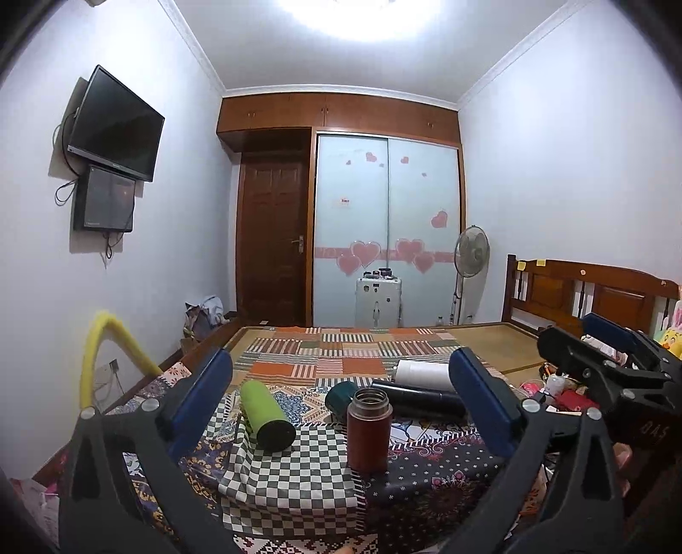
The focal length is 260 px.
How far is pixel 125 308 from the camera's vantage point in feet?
3.61

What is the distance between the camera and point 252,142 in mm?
2545

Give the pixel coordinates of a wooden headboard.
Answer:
(597,294)

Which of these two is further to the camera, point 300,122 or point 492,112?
point 300,122

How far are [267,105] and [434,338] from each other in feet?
8.49

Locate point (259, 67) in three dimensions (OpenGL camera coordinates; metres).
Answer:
(-0.760, 1.925, -1.777)

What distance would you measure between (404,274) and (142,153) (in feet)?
7.73

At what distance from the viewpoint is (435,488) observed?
25.6 centimetres

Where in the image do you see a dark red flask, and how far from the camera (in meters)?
(369, 431), 0.290 meters

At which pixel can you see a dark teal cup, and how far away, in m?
(339, 396), 0.434 m

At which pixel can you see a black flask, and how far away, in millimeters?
(420, 399), 429 millimeters

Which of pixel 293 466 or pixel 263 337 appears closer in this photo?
pixel 293 466

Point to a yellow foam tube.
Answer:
(90, 351)

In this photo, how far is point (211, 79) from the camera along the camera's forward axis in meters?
1.75

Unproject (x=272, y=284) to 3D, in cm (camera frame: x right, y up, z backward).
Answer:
(-81.3, -11.3, -301.7)

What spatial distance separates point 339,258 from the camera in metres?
2.45

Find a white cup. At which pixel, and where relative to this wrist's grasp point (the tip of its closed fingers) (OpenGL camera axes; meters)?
(422, 373), offset (0.167, -0.169, -0.364)

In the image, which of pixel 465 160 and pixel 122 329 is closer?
pixel 122 329

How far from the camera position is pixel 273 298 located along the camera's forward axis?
3.03m

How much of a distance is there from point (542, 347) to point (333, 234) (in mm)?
2369

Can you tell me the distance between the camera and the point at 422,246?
8.093ft

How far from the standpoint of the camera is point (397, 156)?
7.778 feet

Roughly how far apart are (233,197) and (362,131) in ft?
5.49
